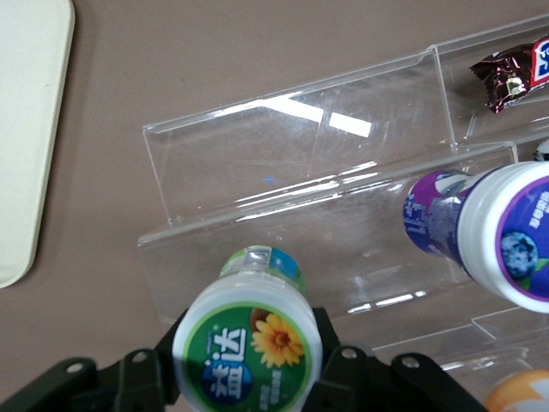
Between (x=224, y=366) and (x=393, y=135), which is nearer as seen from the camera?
(x=224, y=366)

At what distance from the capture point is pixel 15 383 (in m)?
0.296

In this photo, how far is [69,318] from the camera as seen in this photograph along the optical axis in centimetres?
29.2

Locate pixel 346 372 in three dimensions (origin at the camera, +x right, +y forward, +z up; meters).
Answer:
(0.020, 0.094, -0.048)

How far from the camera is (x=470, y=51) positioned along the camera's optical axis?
10.78 inches

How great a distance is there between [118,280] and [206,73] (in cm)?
19.5

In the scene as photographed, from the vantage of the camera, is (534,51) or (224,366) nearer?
(224,366)

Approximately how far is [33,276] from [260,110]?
24.7 centimetres

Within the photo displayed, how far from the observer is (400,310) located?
0.948 feet

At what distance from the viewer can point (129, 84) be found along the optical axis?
0.912 ft

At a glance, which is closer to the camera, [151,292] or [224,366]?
[224,366]

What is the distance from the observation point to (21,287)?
29.0cm

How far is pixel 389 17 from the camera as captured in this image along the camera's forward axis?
10.76 inches

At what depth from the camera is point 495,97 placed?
239 millimetres

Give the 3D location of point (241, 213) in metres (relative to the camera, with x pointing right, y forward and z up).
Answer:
(-0.031, 0.283, -0.006)

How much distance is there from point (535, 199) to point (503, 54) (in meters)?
0.179

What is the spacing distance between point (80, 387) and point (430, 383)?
0.098 metres

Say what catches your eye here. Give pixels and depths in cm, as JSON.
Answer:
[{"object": "green gum", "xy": [249, 343], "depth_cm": 11.9}]
